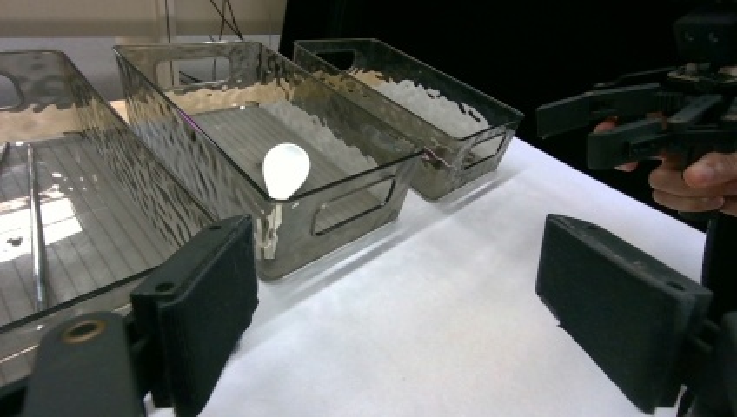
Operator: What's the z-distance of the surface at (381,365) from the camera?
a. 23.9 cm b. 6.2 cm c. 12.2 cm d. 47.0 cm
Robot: a
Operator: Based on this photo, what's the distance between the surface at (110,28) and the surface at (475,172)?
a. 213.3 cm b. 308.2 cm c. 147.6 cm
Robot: c
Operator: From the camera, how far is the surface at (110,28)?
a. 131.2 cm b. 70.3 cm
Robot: a
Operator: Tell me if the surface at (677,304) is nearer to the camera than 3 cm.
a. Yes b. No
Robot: b
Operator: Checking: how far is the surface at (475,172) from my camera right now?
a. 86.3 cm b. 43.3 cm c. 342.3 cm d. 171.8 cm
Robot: b
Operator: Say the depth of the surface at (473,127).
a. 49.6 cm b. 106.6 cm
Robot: a
